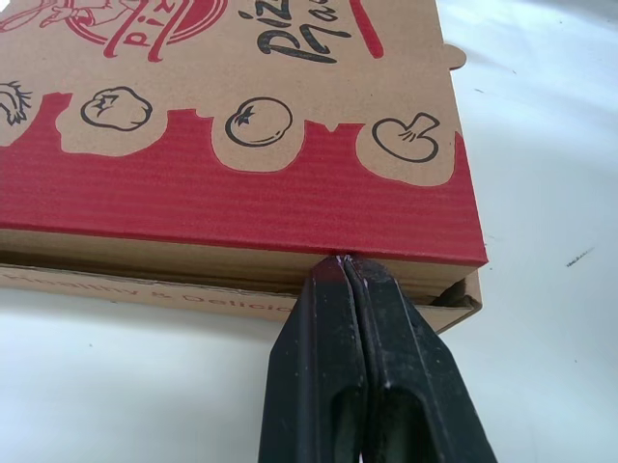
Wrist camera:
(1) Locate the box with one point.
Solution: (241, 192)
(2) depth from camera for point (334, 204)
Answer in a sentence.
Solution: Point (334, 204) sits 99 mm from the camera.
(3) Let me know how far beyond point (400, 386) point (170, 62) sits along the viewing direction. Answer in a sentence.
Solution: From the camera, point (170, 62) is more distant than point (400, 386) by 74 mm.
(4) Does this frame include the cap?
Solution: Nope
